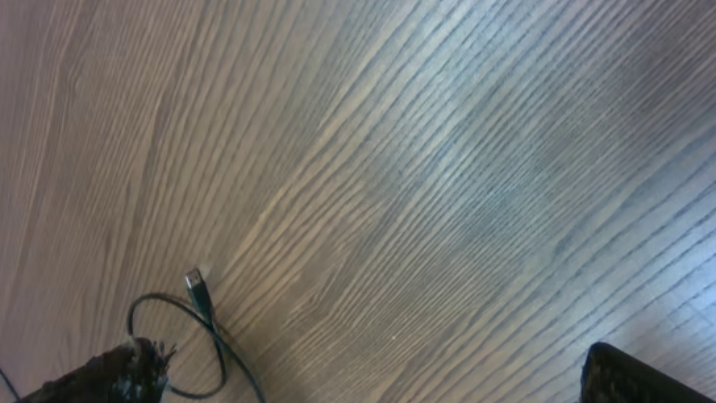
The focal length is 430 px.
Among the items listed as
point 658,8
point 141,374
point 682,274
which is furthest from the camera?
point 682,274

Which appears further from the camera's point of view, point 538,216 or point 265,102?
point 265,102

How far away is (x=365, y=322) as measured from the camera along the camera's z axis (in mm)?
335

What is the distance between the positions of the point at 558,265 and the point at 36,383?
690 mm

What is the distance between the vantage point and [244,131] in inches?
12.72

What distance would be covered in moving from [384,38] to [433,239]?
0.435 ft

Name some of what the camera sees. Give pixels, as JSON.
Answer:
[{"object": "cable", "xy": [211, 348]}]

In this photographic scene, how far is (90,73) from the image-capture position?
0.368 metres

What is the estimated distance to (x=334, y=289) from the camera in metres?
0.337

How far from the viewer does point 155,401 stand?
0.300 ft

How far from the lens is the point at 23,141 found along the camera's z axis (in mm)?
433

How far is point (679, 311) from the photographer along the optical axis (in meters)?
0.240

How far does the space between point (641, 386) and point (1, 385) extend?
33.14 inches

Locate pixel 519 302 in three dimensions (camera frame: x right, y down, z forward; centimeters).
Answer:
(10.8, 6.7, 27.9)

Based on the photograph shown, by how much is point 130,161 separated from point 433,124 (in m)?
0.273

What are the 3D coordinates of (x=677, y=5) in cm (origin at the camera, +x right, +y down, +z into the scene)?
(15.4, -9.4, 19.8)

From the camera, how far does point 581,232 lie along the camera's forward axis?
24.9cm

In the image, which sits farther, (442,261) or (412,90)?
(442,261)
